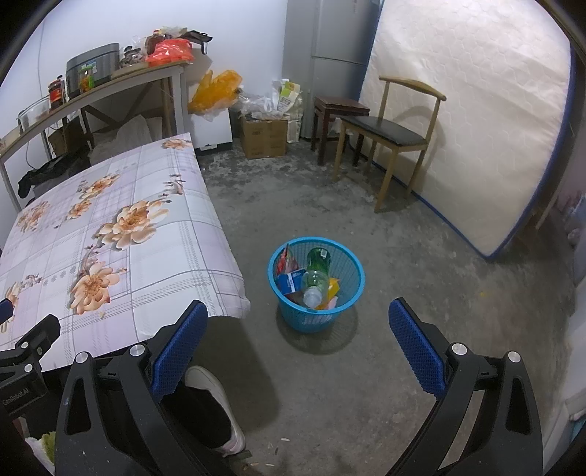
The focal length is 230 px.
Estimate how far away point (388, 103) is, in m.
1.212
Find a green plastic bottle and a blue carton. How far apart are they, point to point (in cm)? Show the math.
Green plastic bottle: at (316, 280), depth ≈ 50.5 cm
Blue carton: at (288, 283), depth ≈ 49.4 cm
Offset across the image ≈ 6.3 cm
Depth offset = 50.5 - 49.4 = 1.1 cm
Distance = √(offset across the image² + depth offset²) = √(6.3² + 1.1²) = 6.4 cm
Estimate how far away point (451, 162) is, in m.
0.967
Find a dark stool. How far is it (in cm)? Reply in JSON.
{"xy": [326, 106], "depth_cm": 112.4}
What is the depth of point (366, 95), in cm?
137.5
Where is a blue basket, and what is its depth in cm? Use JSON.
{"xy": [347, 268], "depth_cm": 62.1}
